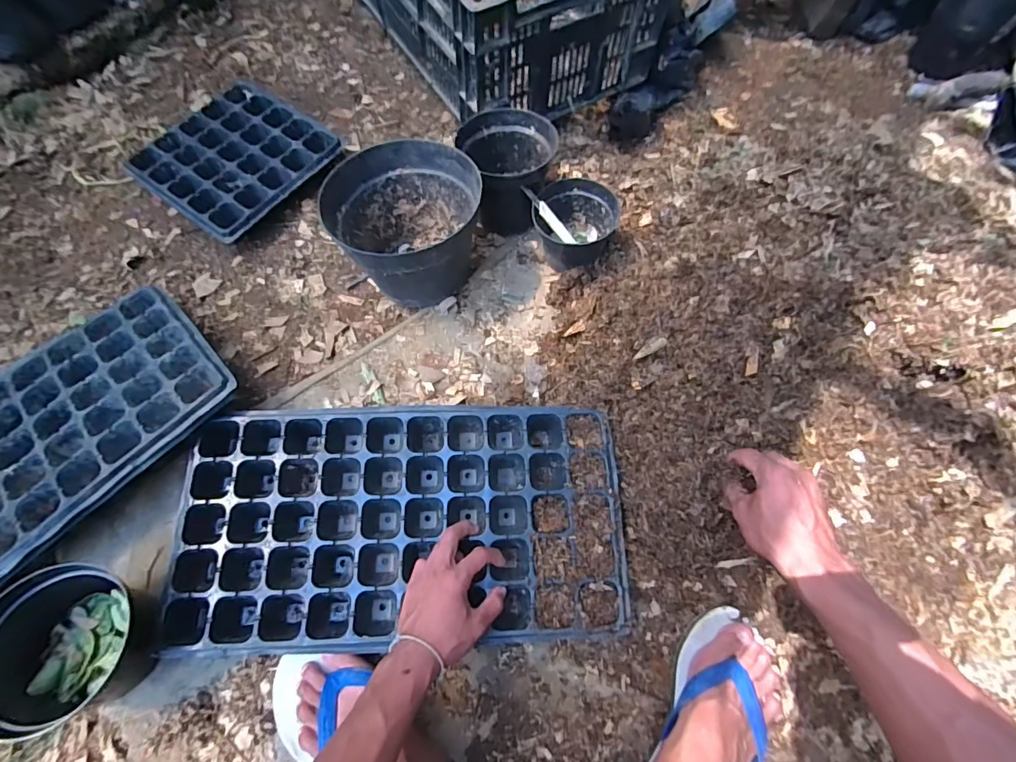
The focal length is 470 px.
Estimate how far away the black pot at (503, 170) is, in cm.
78.3
